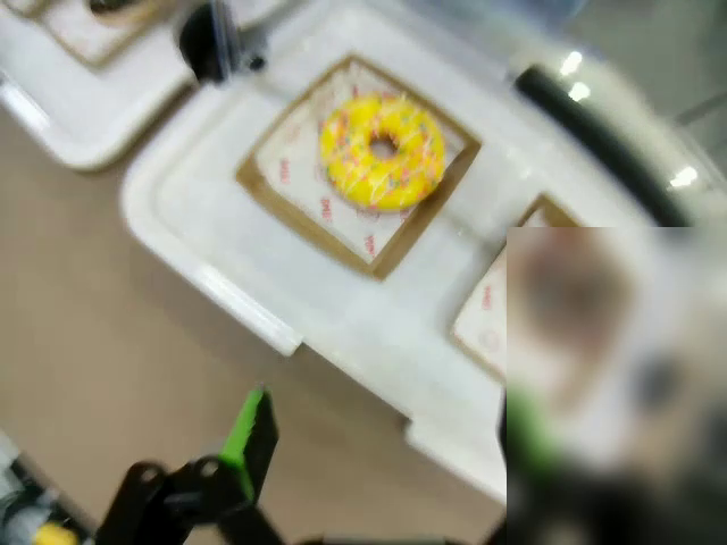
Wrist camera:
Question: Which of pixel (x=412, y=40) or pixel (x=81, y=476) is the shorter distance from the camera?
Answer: pixel (x=81, y=476)

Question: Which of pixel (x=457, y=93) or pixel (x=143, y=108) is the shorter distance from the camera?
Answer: pixel (x=143, y=108)

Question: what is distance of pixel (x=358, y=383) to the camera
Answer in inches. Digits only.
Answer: 11.8

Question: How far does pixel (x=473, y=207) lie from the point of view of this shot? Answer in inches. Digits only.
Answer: 12.8

